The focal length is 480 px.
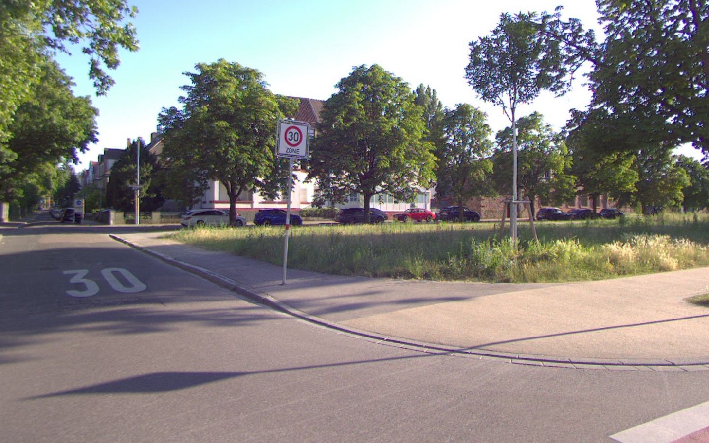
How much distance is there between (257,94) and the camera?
1195 inches

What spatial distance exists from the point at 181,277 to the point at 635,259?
10.3 meters

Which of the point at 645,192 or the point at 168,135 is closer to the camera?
the point at 168,135

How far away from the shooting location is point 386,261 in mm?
10248

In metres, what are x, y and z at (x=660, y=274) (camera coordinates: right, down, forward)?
(6.17, 1.03, 9.77)

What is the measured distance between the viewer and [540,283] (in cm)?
870

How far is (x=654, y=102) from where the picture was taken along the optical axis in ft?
63.7

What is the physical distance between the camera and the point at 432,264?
10030 millimetres

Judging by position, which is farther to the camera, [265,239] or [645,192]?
[645,192]

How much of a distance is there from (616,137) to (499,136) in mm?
30431

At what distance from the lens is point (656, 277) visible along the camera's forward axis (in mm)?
9430

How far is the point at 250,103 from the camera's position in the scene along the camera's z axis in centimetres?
3031

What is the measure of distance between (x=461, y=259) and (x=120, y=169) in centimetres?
4002

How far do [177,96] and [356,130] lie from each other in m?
16.0

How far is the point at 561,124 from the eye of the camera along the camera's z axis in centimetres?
1679

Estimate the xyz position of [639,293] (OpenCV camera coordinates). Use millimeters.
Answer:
(4642, 1122, 7907)

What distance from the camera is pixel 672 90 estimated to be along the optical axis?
17718 mm

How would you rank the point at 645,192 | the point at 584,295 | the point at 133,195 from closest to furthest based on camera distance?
the point at 584,295
the point at 133,195
the point at 645,192

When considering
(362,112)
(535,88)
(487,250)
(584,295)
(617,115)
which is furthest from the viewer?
(362,112)

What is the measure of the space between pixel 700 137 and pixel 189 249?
1836 centimetres

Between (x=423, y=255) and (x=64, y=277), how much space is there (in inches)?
297

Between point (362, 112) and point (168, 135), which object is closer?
point (168, 135)

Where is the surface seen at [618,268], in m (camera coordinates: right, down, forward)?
(5.86, 0.99, 10.74)
